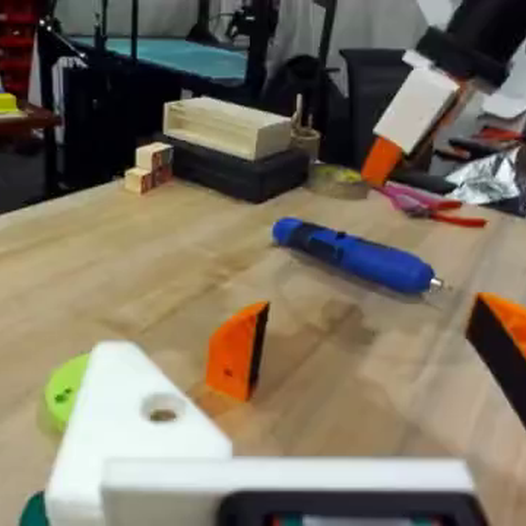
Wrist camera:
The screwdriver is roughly 1.8 inches across.
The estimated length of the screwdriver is 8.4 inches.
